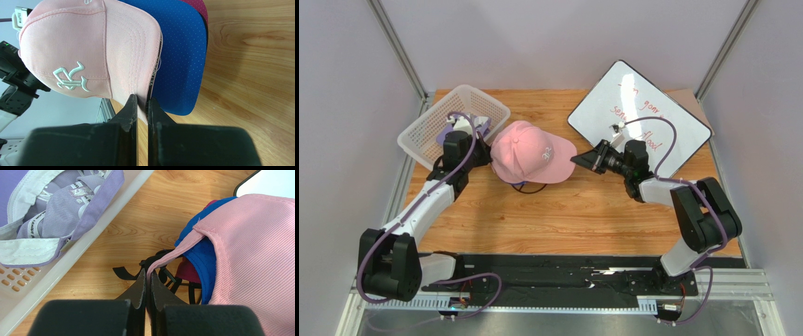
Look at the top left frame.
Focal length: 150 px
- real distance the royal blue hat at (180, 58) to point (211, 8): 193 mm.
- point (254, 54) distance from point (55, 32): 236 mm.
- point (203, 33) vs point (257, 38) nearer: Point (203, 33).
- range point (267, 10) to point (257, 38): 36 mm.
